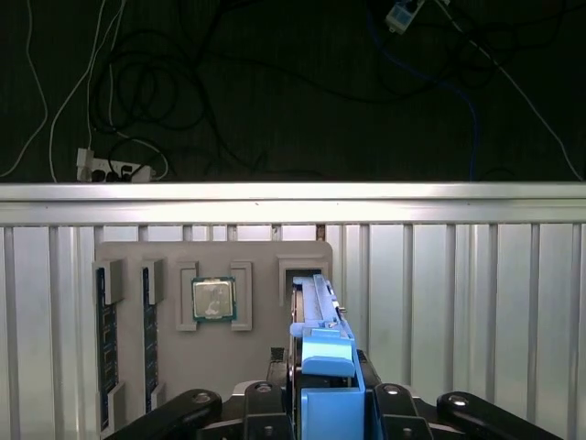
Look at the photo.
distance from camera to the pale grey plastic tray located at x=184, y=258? It's 31.4 cm away.
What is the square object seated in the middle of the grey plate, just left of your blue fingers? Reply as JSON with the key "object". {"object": "computer processor chip"}
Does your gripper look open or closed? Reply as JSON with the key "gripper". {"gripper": "closed"}
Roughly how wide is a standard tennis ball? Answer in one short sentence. A standard tennis ball is about 6.7 centimetres in diameter.
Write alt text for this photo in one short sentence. A robot's blue gripper reaches over a grey fixture holding computer parts on a ribbed metal surface, with cables on the dark floor beyond.
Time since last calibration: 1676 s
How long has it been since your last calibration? 1676 seconds
